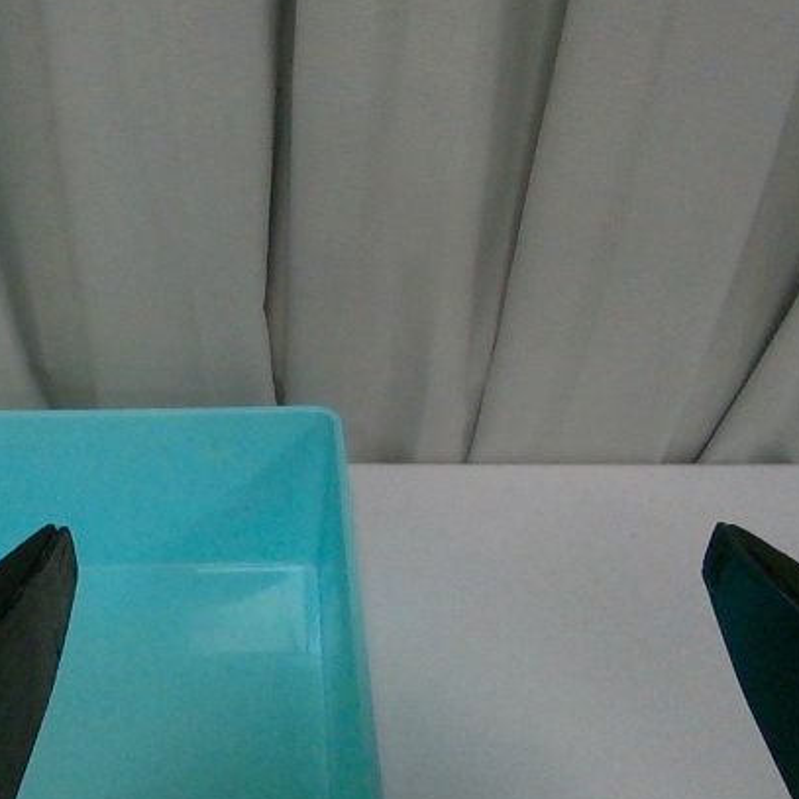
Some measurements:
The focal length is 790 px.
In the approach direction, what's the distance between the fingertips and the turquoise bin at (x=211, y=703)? 0.160 meters
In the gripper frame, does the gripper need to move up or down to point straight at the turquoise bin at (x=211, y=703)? down
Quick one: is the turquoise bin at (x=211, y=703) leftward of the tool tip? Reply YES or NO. YES
